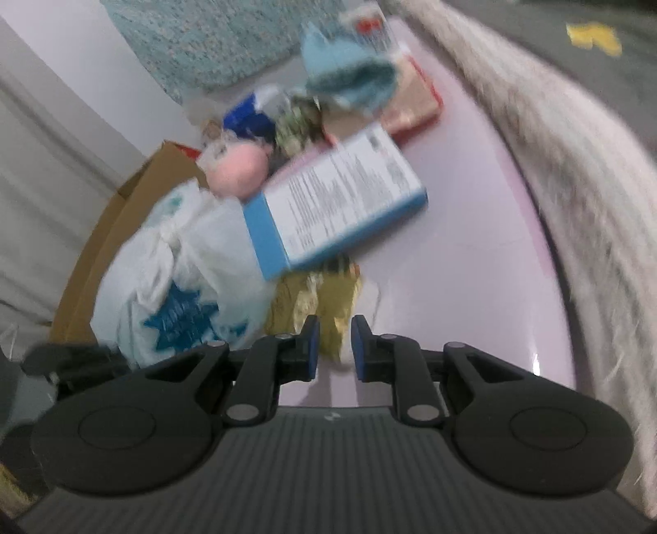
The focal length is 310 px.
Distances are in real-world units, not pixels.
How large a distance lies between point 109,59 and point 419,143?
2142mm

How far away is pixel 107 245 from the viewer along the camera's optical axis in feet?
1.029

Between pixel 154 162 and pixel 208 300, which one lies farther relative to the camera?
pixel 154 162

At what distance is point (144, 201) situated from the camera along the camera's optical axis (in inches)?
14.61

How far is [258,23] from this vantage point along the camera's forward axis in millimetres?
1388

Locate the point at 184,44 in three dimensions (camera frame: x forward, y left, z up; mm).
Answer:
(1432, 916, 1298)

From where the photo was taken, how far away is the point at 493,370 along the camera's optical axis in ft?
0.241

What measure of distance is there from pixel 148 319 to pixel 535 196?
0.307 meters

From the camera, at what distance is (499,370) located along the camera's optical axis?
2.84 inches

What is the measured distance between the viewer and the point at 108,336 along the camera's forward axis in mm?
211

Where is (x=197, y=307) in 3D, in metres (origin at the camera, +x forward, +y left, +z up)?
(0.226, 0.107, -0.042)

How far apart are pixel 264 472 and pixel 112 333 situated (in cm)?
24.9

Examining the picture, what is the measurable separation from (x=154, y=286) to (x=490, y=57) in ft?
1.173

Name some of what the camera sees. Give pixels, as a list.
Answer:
- gold packet (325,300)

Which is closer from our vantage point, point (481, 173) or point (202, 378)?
point (202, 378)

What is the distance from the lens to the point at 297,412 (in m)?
0.059

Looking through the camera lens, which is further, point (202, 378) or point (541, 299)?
point (541, 299)

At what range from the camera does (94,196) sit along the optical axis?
138.2 centimetres
